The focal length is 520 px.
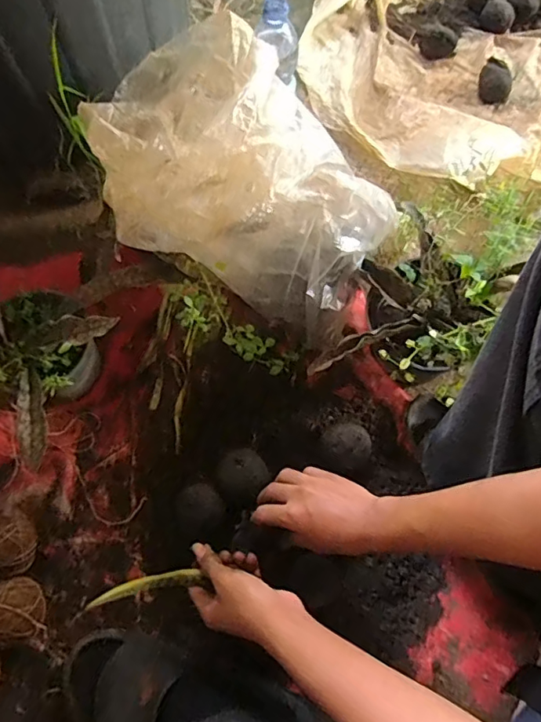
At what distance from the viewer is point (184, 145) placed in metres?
0.627

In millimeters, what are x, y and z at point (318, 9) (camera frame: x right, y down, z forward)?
(88, -642, 958)

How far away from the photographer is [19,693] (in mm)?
580

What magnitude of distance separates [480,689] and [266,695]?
233 millimetres

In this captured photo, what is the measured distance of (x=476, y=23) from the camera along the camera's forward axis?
896mm

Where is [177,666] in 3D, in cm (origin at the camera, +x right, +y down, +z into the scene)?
(-10.0, 32.9, 56.4)

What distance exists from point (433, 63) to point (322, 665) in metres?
0.924

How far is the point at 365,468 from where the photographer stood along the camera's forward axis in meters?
0.650

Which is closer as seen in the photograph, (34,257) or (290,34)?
(290,34)

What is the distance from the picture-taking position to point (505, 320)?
480 mm

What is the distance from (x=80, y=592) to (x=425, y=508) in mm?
428

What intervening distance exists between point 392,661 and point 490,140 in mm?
677

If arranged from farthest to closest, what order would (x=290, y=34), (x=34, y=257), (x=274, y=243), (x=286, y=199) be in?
(x=34, y=257)
(x=290, y=34)
(x=274, y=243)
(x=286, y=199)

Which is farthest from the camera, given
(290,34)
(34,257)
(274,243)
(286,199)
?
(34,257)

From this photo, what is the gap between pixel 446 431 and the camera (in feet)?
1.819

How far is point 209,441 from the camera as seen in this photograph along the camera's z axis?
2.233 feet

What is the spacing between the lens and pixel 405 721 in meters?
0.352

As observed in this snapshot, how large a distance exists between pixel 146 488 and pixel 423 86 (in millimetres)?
776

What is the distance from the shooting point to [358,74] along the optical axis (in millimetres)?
889

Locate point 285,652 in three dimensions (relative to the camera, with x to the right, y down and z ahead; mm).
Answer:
(11, 230, 414)

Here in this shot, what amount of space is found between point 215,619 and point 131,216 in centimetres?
40.3

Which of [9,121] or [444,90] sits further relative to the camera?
[444,90]

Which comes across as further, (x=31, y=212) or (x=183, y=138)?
(x=31, y=212)
